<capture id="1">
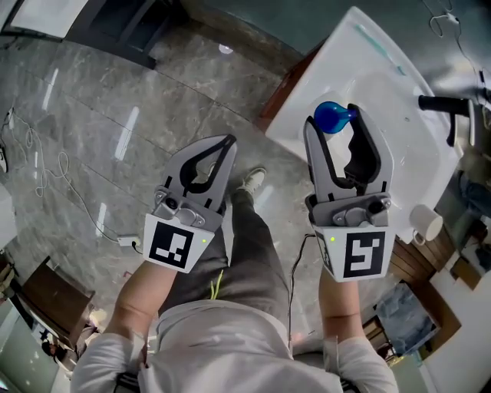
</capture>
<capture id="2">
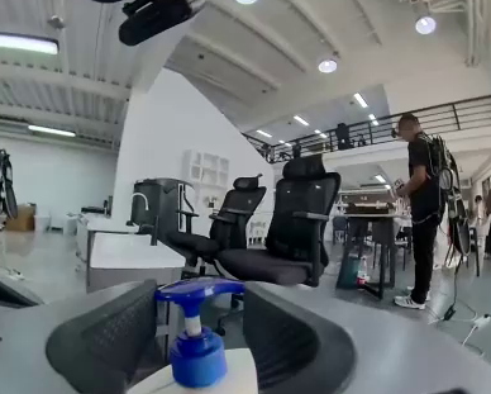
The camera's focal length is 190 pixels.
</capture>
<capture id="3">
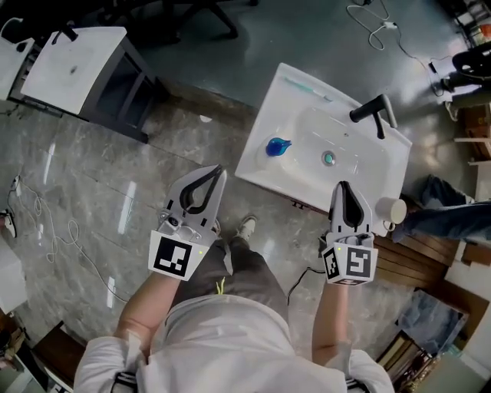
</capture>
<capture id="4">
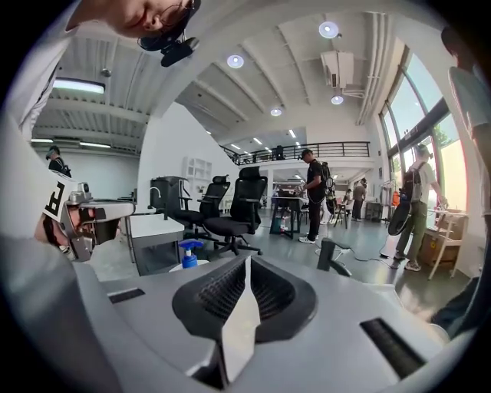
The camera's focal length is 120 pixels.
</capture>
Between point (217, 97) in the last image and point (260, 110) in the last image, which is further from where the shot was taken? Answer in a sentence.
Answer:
Seen from the camera, of point (260, 110) in the last image and point (217, 97) in the last image the further one is point (260, 110) in the last image.
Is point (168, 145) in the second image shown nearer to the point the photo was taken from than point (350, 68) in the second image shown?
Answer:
Yes
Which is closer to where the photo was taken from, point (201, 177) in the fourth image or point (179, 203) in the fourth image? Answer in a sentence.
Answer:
Between point (201, 177) in the fourth image and point (179, 203) in the fourth image, the one more in the foreground is point (179, 203) in the fourth image.
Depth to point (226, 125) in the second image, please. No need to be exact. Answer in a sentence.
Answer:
Point (226, 125) in the second image lies at roughly 4.2 m from the camera.
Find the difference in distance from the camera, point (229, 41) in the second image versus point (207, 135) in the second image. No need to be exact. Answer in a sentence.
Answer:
Measured from the camera, point (229, 41) in the second image sits behind point (207, 135) in the second image by 1.2 m.
